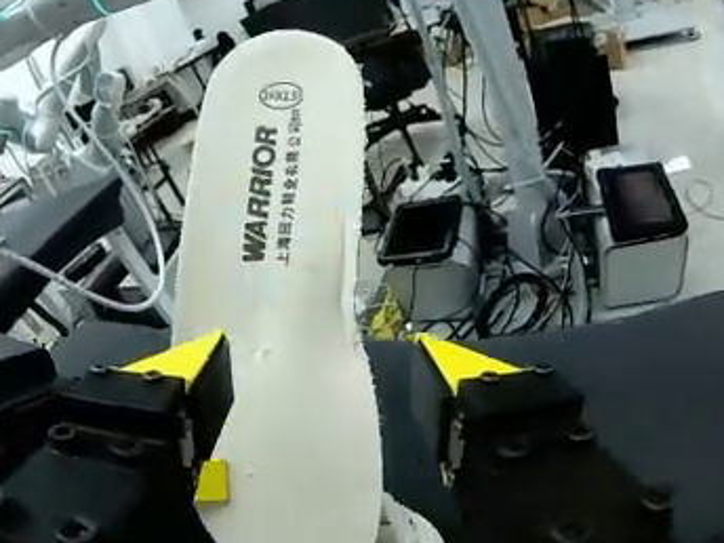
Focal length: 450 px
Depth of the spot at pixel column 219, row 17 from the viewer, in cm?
545.1 centimetres.
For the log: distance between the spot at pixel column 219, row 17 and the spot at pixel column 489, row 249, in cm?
About 602.4 centimetres apart.
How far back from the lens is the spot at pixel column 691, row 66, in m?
Roughly 1.857 metres from the viewpoint.
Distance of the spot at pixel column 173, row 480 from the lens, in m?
It's roughly 0.075 metres from the lens.
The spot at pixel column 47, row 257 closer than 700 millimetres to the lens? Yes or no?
no
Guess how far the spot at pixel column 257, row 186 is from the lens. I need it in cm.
16.2 centimetres, roughly.
